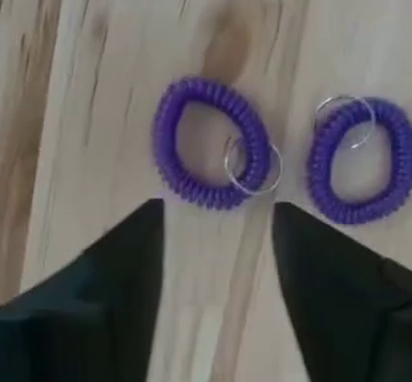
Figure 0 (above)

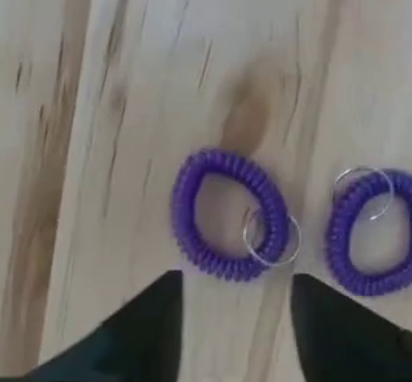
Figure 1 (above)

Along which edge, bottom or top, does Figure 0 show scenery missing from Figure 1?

bottom

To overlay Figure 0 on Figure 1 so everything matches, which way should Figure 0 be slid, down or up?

down

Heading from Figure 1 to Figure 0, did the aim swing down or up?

down

